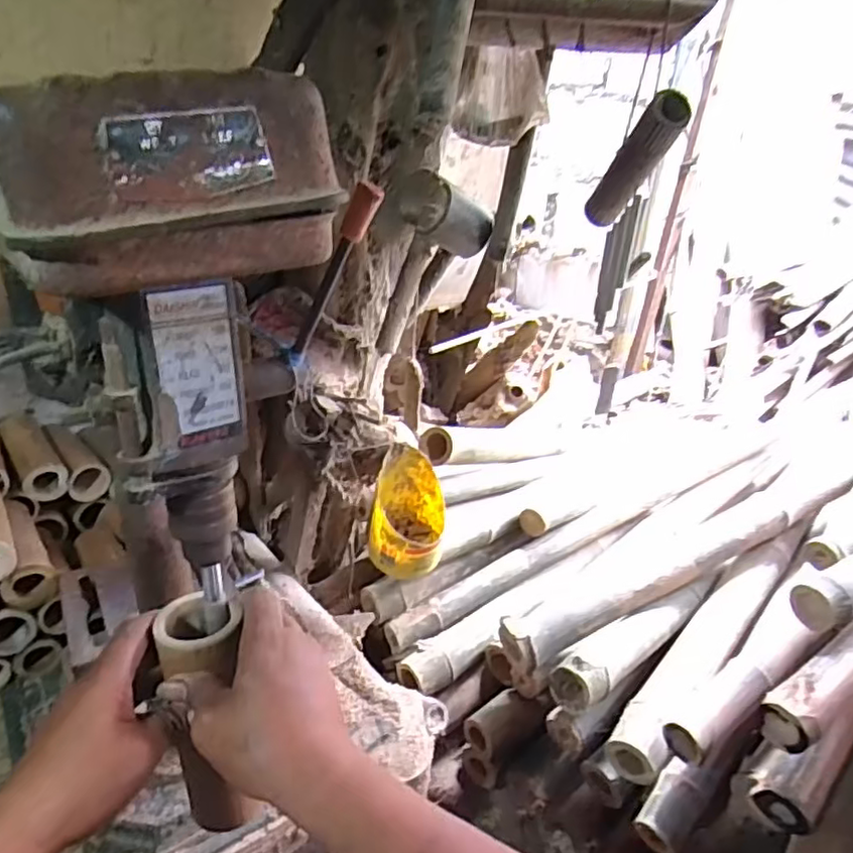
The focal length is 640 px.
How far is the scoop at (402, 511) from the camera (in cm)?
79.6
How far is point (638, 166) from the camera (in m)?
0.626
